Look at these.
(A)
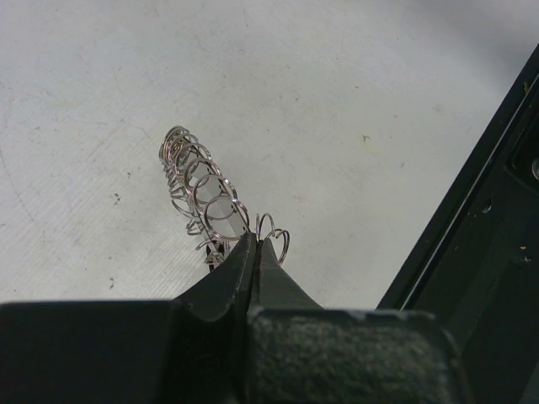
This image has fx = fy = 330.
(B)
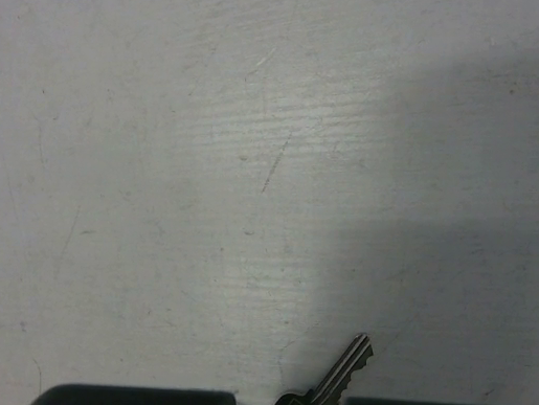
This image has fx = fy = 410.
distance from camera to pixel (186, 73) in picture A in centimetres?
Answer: It's roughly 35.2cm from the lens.
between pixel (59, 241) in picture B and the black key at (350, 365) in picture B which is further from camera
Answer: Pixel (59, 241) in picture B is further.
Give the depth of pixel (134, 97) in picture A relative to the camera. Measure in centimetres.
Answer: Roughly 34.0cm from the viewpoint.
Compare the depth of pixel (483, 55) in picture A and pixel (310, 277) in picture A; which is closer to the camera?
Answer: Pixel (310, 277) in picture A.
